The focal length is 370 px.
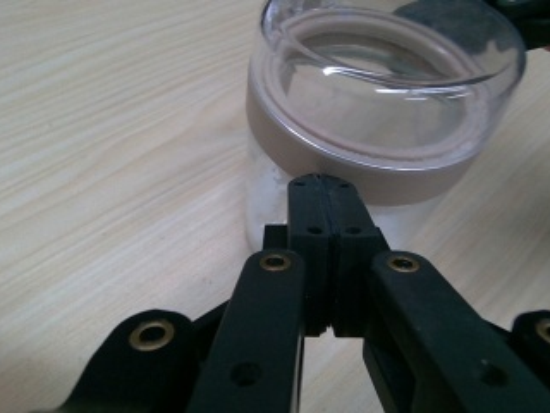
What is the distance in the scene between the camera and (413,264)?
7.4 cm

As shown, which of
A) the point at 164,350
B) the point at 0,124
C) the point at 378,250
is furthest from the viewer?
the point at 0,124

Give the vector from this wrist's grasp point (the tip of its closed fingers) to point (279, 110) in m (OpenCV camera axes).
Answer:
(-0.014, -0.031, 0.003)

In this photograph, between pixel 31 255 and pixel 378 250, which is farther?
pixel 31 255

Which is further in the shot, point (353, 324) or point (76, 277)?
point (76, 277)

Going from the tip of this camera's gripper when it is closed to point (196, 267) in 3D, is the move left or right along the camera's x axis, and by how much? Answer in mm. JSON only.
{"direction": "left", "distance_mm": 52}

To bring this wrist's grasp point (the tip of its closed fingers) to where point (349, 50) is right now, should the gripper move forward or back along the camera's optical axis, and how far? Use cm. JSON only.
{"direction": "forward", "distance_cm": 2.8}

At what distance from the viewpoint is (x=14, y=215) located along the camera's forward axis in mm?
184

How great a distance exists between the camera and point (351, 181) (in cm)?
11.6

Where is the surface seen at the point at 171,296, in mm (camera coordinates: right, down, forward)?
(-46, 40, 167)

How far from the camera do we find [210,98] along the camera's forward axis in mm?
243

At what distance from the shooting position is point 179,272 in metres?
0.174

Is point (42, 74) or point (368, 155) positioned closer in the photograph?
point (368, 155)

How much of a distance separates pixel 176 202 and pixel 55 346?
0.081 meters

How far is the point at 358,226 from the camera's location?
0.086 metres

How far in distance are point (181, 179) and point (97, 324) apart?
0.268 ft

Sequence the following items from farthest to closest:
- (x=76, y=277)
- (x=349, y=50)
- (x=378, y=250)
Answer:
(x=76, y=277)
(x=349, y=50)
(x=378, y=250)

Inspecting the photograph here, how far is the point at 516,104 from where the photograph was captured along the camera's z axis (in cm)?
27.0

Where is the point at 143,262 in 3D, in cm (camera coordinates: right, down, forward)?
(-6.0, 2.6, 17.5)

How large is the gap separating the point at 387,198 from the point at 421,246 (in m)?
0.086

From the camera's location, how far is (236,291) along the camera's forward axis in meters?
0.068

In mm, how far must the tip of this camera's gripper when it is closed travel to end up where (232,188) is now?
101

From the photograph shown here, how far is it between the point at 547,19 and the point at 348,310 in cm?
13.3

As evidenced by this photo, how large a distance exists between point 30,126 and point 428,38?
8.36 inches

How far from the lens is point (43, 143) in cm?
21.1

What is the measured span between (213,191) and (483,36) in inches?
5.47

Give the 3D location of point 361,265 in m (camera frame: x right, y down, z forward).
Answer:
(0.019, 0.013, 0.082)
